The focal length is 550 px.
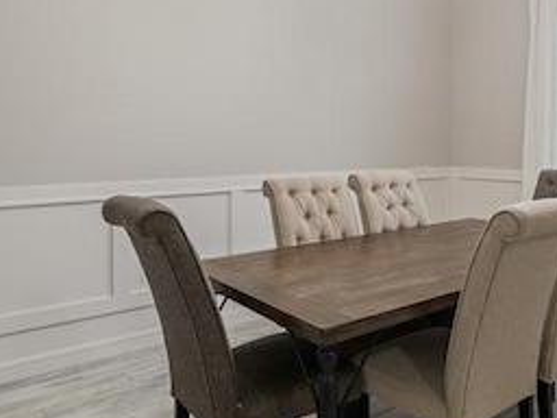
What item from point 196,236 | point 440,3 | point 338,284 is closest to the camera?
point 338,284

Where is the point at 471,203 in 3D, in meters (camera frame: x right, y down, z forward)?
(1.64, -0.05, 4.40)

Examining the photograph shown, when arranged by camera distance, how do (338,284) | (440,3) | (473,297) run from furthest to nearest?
(440,3) > (338,284) > (473,297)

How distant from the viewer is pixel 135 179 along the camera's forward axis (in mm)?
3304

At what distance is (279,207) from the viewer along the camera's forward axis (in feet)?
8.30

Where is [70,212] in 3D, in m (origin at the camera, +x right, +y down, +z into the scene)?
(-1.02, -0.02, 3.17)

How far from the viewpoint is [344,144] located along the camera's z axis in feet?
13.0

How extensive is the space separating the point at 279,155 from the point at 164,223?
2286 millimetres

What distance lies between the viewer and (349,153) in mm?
3991

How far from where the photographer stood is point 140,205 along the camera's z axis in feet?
5.04

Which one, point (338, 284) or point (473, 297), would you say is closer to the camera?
point (473, 297)

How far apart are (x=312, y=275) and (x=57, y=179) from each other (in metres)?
1.73

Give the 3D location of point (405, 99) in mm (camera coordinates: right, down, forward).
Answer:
(1040, -890, 4214)

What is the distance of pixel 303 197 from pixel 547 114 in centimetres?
208

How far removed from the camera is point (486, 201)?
427 cm

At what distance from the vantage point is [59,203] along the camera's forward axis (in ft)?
10.3

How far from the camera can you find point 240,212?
3609 mm

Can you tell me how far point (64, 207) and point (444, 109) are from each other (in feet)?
9.58

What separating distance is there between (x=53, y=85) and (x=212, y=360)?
79.4 inches

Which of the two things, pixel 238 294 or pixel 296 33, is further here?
pixel 296 33

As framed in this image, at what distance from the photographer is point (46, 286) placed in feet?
10.4

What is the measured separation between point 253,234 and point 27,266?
1206 mm

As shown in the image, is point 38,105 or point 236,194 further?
point 236,194
